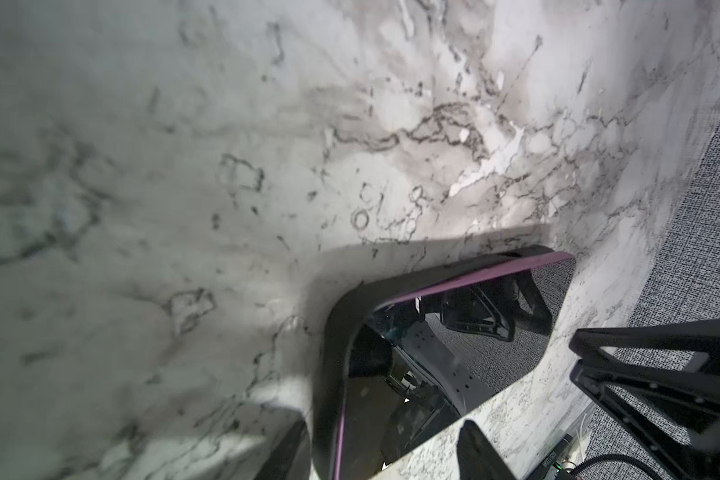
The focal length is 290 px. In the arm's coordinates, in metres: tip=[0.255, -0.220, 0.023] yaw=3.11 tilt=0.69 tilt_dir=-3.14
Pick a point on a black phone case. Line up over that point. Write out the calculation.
Black phone case: at (334, 347)
Where the gripper would land: (369, 429)
Offset right in the picture ≈ -0.006 m
Offset up in the picture ≈ 0.032 m
Picture right, in the arm's axes = (cos(yaw), sin(yaw)) = (cos(3.11), sin(3.11)) = (-1.000, 0.032)
Picture up, in the arm's axes = (-sin(yaw), cos(yaw)) = (-0.032, -1.000)
Move = offset right · picture right + offset up · picture up = -0.006 · (-1.000, 0.032) + 0.032 · (-0.032, -1.000) = (0.005, -0.032) m
Goal = tip + move = (0.255, -0.220) + (0.005, -0.032) = (0.260, -0.252) m
Length of the move = √(0.005² + (-0.032)²) = 0.032 m
Lined up before moving (within 0.02 m)? 0.032 ≥ 0.02, so no
